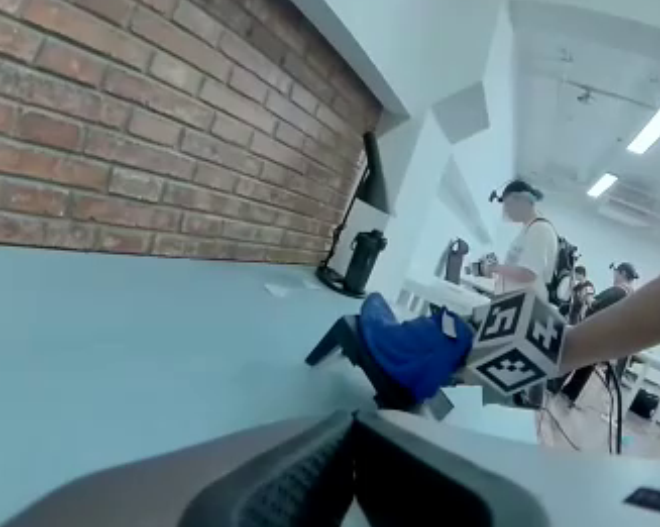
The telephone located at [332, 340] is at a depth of 444 mm.
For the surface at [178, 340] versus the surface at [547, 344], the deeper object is the surface at [178, 340].
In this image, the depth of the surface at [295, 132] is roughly 834 mm.
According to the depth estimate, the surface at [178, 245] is 684 mm from the camera.
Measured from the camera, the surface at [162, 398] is 284 mm away.
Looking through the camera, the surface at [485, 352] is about 264 mm away.
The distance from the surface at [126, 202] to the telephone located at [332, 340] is 485 mm.
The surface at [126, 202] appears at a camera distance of 549 mm.
